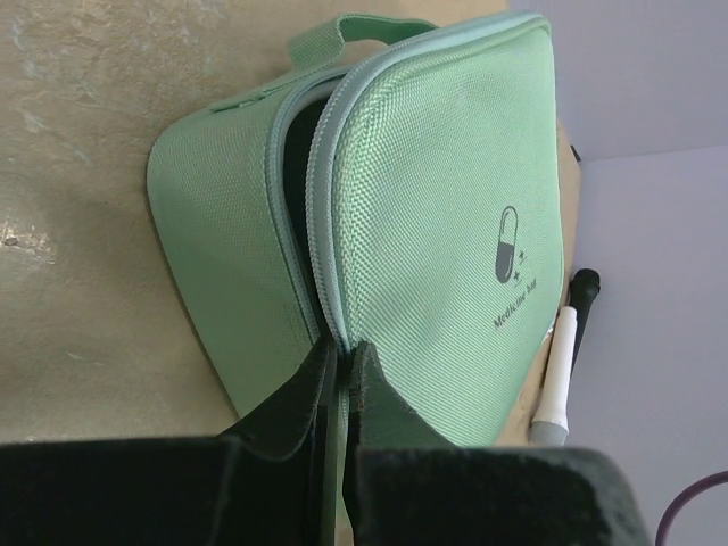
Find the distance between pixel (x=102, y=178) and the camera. 17 cm.
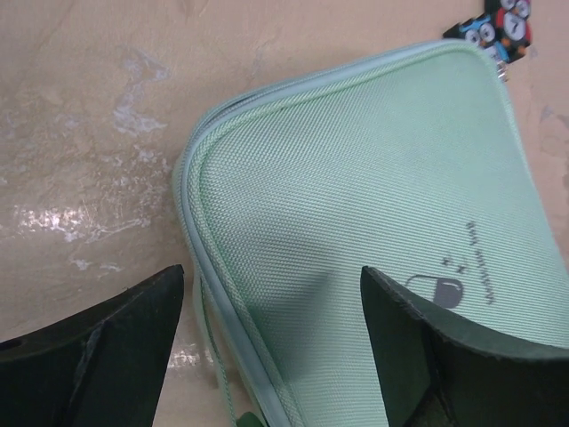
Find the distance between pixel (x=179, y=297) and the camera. 14 cm.
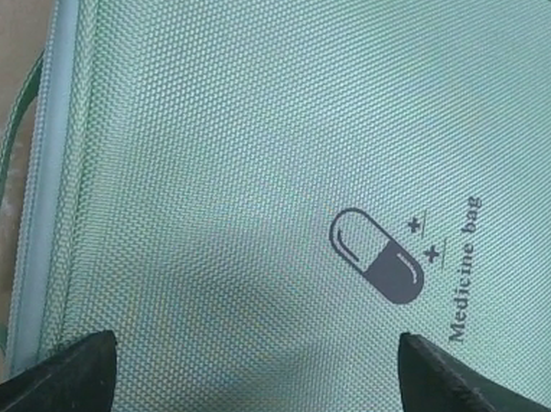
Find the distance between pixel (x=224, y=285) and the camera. 16 cm.
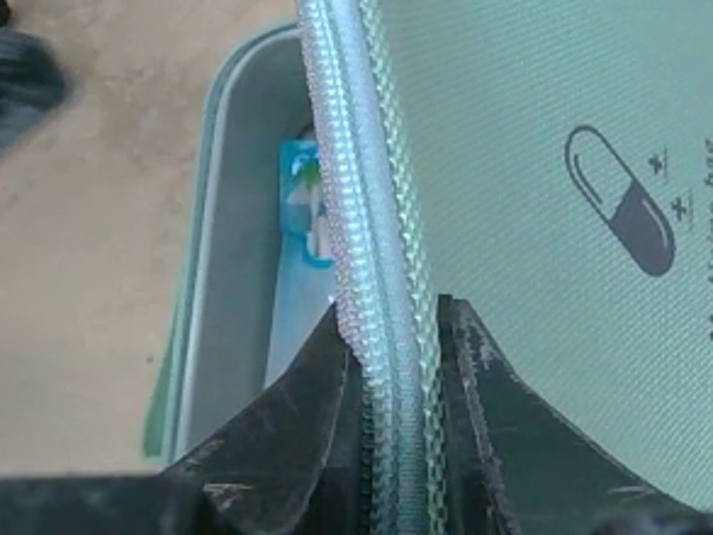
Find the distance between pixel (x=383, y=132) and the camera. 12 cm.
